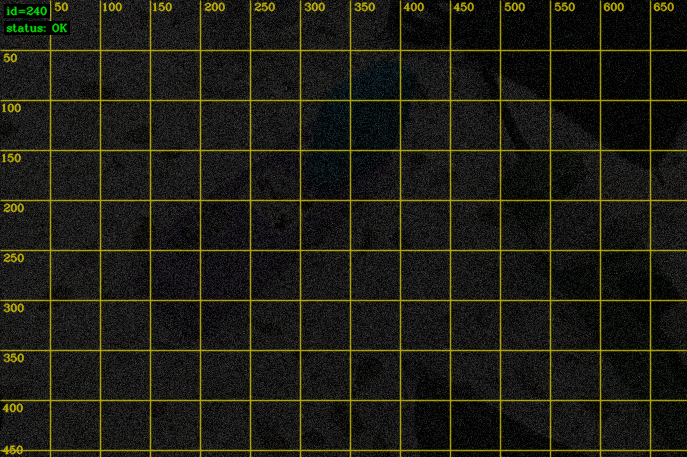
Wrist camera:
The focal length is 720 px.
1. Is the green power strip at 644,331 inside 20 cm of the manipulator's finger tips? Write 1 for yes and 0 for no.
0
